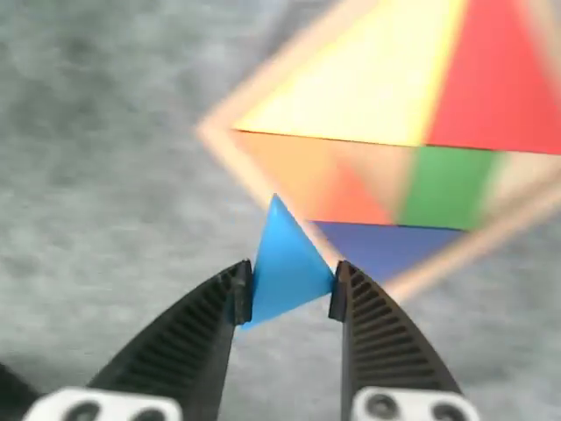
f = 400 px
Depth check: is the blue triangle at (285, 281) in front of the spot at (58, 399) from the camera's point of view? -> nope
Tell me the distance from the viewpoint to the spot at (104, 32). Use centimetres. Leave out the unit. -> 15.4
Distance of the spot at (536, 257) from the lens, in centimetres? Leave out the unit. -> 19.0
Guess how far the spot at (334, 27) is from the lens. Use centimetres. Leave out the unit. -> 14.5
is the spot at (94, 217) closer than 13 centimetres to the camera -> nope
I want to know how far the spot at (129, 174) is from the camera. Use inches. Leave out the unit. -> 6.9
